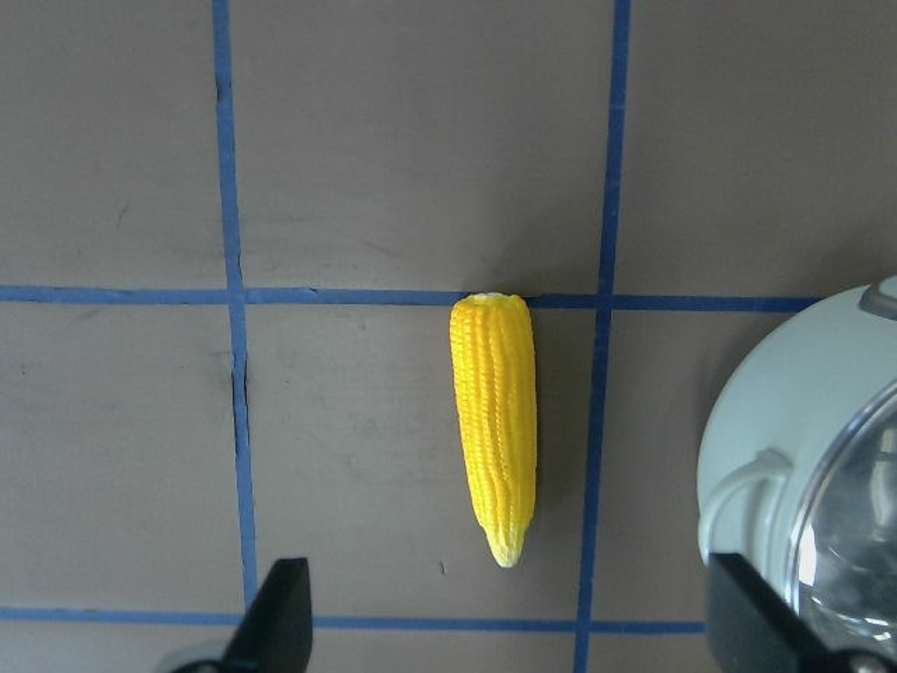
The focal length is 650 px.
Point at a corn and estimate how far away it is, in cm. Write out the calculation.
Position in the image: (494, 358)
Edge pixels: (460, 433), (534, 427)
Span in the image = √((534 - 460)² + (433 - 427)²) = 74 px
Physical span ≈ 4.6 cm
Distance from the camera = focal length · physical span / span in the image = 650 · 4.6 / 74 = 40.4 cm
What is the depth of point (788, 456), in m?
0.319
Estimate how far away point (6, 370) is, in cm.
43.5
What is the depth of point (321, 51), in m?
0.392
